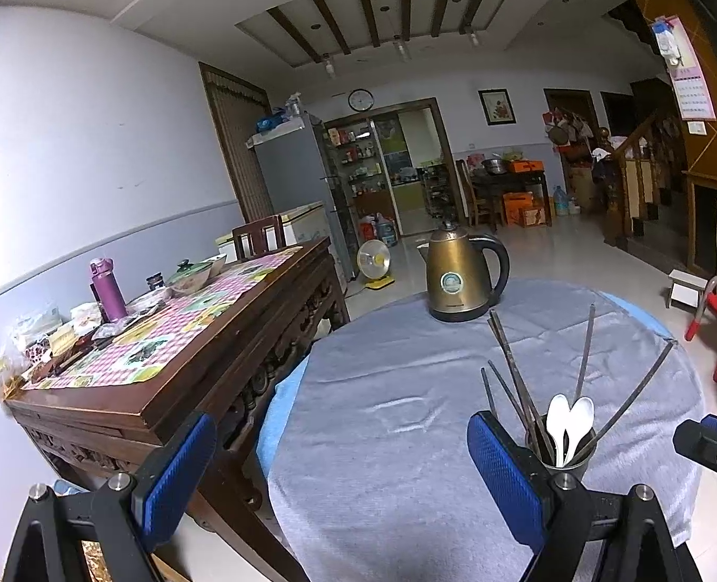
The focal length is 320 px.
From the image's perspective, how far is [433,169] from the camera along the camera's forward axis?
478.8 cm

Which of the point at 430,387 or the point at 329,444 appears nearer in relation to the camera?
the point at 329,444

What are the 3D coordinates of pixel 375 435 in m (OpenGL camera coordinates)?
(0.028, -0.221, -0.461)

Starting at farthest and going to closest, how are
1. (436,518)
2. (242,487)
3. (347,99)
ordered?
1. (347,99)
2. (242,487)
3. (436,518)

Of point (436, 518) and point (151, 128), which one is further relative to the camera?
point (151, 128)

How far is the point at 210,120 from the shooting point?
7.519 feet

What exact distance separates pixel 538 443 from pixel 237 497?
45.3 centimetres

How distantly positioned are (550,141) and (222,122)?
4.547 meters

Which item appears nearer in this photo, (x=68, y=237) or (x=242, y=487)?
(x=242, y=487)

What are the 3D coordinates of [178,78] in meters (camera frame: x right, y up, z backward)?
(-1.359, 1.728, -1.843)

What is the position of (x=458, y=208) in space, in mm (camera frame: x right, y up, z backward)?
(1515, 1268, -4653)

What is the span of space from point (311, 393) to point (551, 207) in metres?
4.879

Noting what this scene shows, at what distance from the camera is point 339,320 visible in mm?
1197

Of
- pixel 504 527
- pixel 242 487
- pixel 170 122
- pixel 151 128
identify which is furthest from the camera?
pixel 170 122

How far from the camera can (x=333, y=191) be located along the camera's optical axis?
3158mm

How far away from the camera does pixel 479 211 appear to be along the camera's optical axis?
441.7 centimetres

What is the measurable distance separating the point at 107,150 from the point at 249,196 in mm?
1599

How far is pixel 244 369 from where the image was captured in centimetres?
54.1

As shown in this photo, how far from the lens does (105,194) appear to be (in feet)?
3.920

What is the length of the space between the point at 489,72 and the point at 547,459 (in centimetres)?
528.0

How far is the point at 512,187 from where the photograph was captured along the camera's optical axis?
154.24 inches

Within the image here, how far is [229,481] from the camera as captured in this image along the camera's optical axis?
16.40 inches

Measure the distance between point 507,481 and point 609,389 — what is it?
0.493 metres
